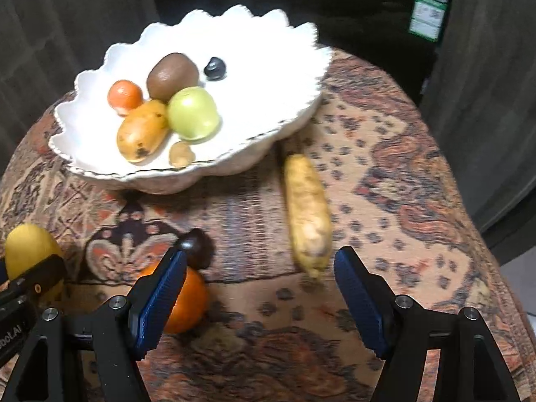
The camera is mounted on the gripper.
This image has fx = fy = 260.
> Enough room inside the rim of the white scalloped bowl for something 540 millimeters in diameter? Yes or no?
No
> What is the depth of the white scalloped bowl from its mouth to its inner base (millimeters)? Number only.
62
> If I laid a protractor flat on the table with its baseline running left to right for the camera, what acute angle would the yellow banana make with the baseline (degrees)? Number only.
85
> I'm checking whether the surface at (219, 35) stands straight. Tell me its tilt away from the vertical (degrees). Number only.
44
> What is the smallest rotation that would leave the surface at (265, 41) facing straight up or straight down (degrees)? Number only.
48
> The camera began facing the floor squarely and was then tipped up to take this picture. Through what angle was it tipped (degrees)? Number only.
30
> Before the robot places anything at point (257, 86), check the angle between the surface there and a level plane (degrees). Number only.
13
